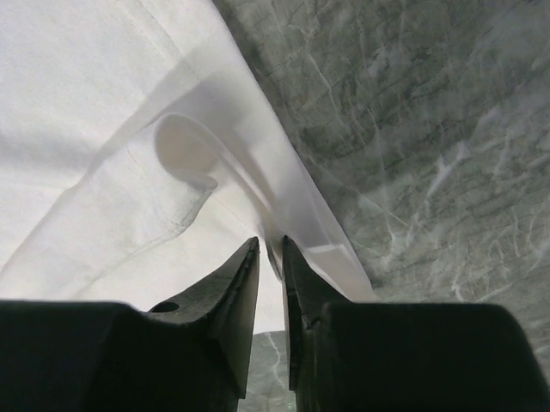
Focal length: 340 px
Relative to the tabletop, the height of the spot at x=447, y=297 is 0.0 cm.
